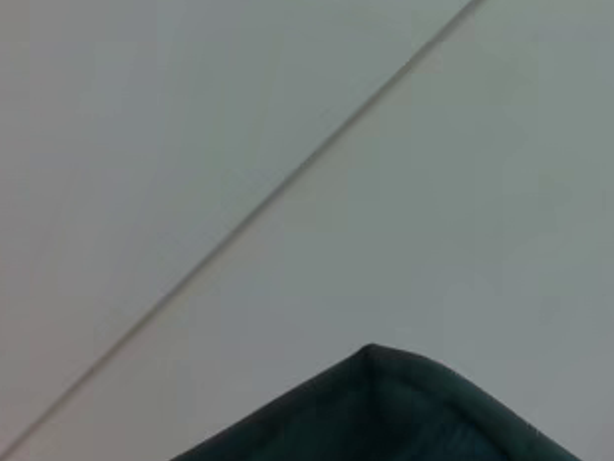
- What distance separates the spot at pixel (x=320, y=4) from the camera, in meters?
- 0.379 meters
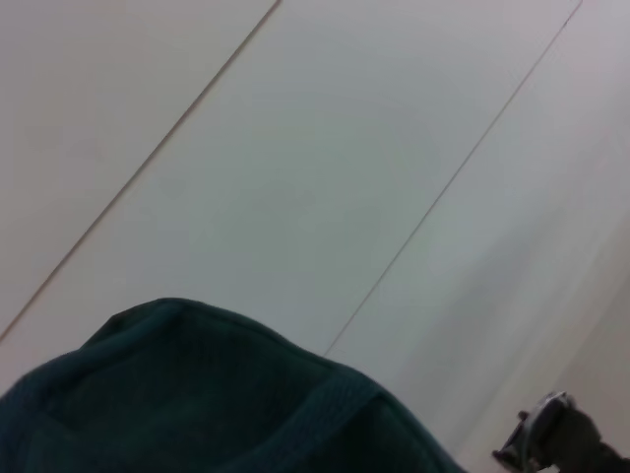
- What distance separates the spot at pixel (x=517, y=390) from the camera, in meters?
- 1.396 meters
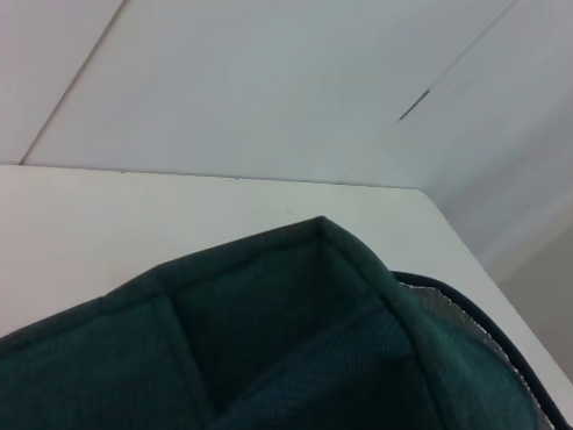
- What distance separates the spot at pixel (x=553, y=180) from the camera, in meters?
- 1.267 meters
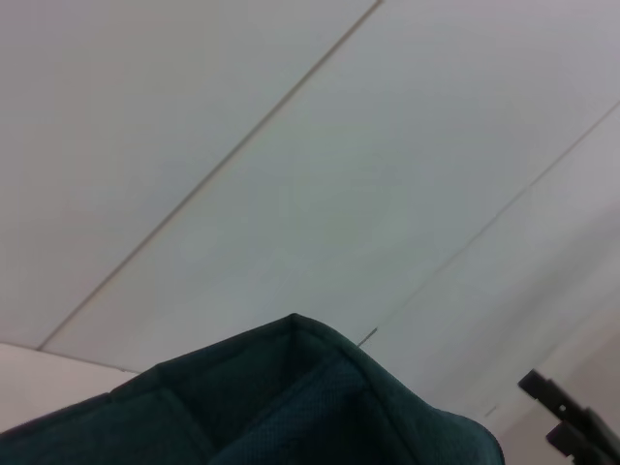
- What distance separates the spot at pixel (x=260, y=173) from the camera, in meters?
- 0.431 meters
